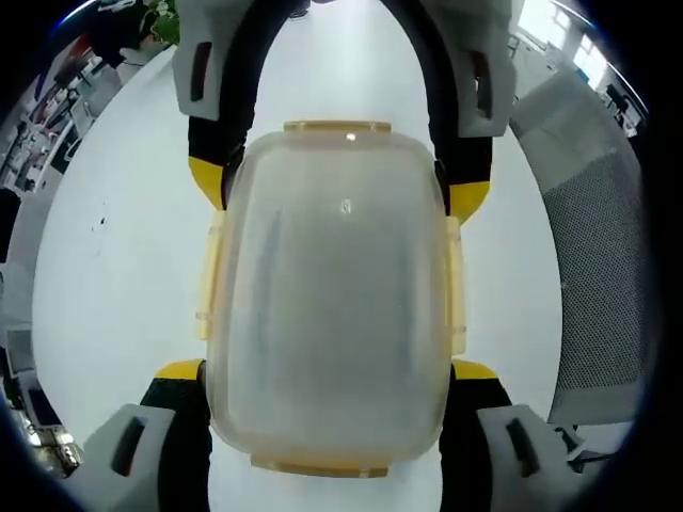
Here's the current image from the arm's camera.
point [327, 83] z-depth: 229 mm.
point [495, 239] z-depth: 166 mm.
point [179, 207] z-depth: 184 mm.
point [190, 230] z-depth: 176 mm.
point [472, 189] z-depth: 86 mm.
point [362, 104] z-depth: 214 mm.
